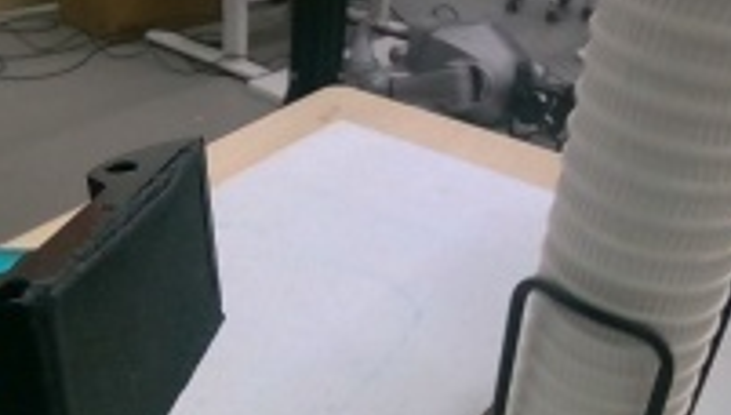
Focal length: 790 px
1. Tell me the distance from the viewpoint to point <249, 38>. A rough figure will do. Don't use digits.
two hundred sixty-seven centimetres
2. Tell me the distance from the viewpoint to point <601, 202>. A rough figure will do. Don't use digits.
twenty-eight centimetres
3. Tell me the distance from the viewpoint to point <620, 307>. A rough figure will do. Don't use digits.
twenty-nine centimetres
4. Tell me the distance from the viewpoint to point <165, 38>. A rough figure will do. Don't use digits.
two hundred fifty-seven centimetres
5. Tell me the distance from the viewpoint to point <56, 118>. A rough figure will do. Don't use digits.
two hundred ten centimetres
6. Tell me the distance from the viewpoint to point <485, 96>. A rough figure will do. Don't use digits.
two hundred six centimetres
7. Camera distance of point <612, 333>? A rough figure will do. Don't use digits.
thirty centimetres
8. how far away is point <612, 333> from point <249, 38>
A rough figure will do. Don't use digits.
two hundred forty-nine centimetres
